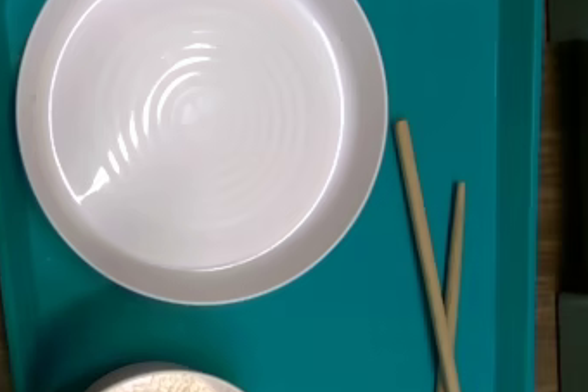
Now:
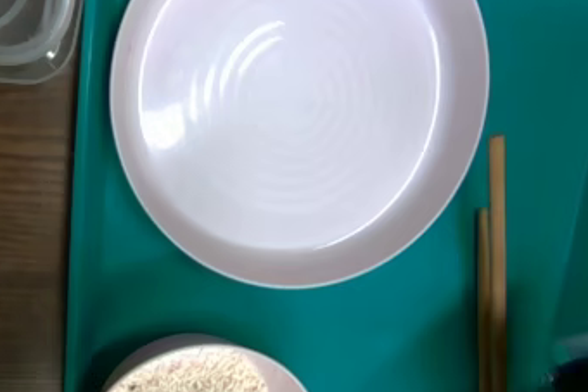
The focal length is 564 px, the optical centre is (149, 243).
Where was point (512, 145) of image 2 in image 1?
[418, 129]
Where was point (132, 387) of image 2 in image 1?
out of view
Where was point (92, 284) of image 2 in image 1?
[34, 330]
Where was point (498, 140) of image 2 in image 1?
[402, 124]
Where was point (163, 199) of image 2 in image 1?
[89, 237]
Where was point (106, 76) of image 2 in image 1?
[13, 128]
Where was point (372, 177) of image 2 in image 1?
[291, 182]
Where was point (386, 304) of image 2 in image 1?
[330, 302]
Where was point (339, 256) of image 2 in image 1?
[272, 264]
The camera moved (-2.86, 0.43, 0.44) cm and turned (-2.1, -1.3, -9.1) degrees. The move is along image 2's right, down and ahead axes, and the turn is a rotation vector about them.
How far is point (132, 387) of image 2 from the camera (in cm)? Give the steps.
Same point in image 1: out of view, so can't triangulate
Estimated depth ~ 29.0 cm
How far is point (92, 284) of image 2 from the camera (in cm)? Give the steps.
Same point in image 1: (34, 330)
Lens distortion: small
With the camera's turn undone = (34, 330) rotated by (2.1, 1.3, 9.1) degrees = (37, 291)
Parallax in x = 37 - 92 = -55 px
Pixels from centre = 37 - 149 = -112 px
Depth = (focal length * move right - pixels from centre * move ahead) / parallax = (564 * (-2.86) - (-112) * 0.44) / (-55) = (-1613.04 - (-49.28)) / (-55) = -1563.76 / (-55) = 28.4 cm
